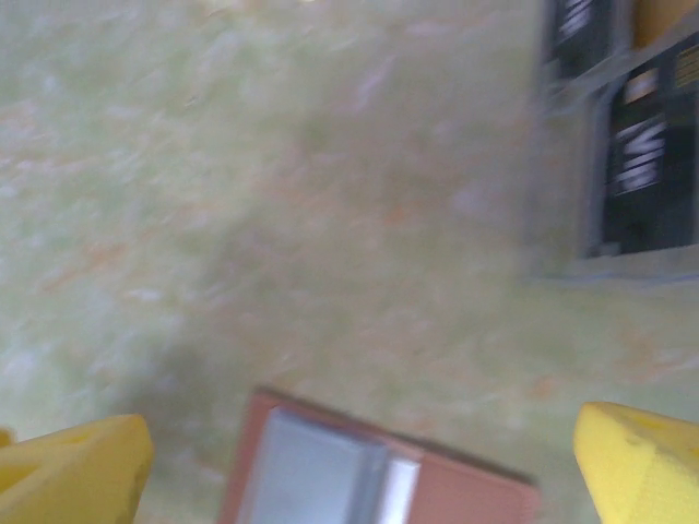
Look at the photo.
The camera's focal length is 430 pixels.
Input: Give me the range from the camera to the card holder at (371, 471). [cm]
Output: 22.4 centimeters from the camera.
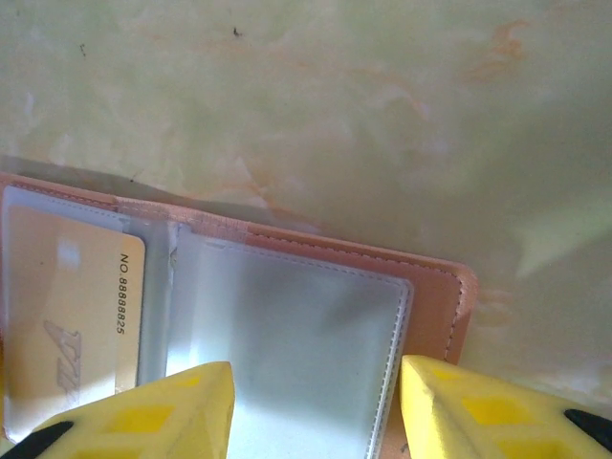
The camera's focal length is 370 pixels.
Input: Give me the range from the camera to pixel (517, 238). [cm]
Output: 8.5 centimeters from the camera.
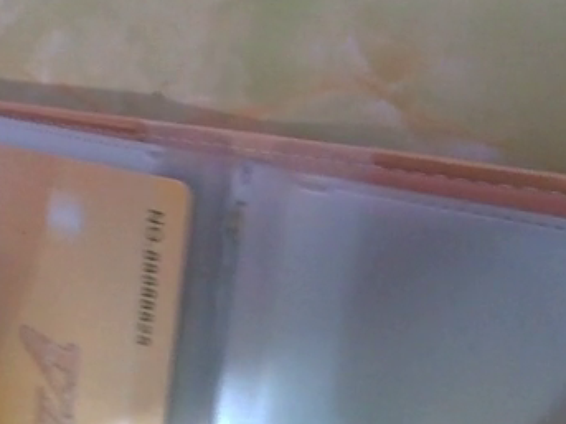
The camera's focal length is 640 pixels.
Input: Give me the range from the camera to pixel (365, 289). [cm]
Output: 9.8 centimeters from the camera.
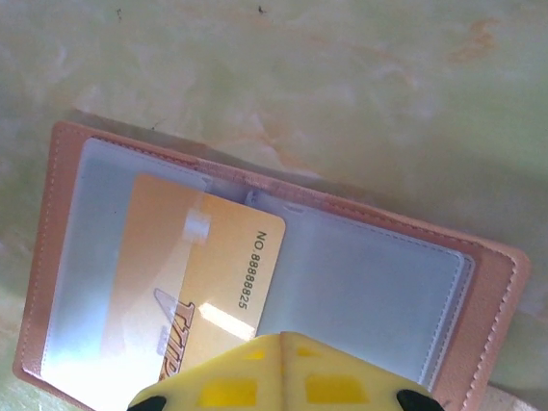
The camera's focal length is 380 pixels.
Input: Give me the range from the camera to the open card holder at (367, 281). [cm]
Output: 11.4 centimeters from the camera.
